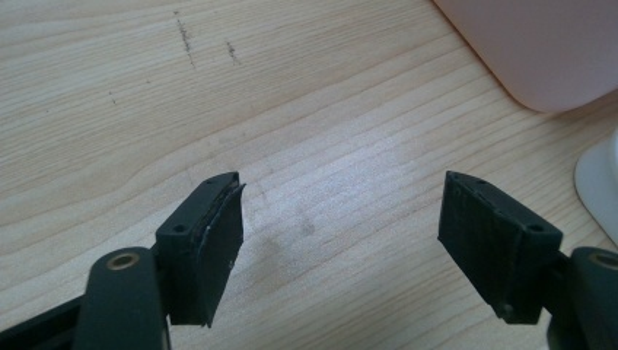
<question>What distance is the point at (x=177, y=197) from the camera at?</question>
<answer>Approximately 140 millimeters.</answer>
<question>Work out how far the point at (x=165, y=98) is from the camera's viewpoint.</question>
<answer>157 millimeters from the camera.</answer>
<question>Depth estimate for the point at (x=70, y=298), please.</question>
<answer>Roughly 126 millimeters from the viewpoint.</answer>
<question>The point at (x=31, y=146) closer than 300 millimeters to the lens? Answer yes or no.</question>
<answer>yes</answer>
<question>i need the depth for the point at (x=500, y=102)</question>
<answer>About 156 millimeters from the camera.</answer>
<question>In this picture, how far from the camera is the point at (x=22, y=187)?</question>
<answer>142 millimeters or so.</answer>
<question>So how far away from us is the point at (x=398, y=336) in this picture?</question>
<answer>Roughly 122 millimeters.</answer>
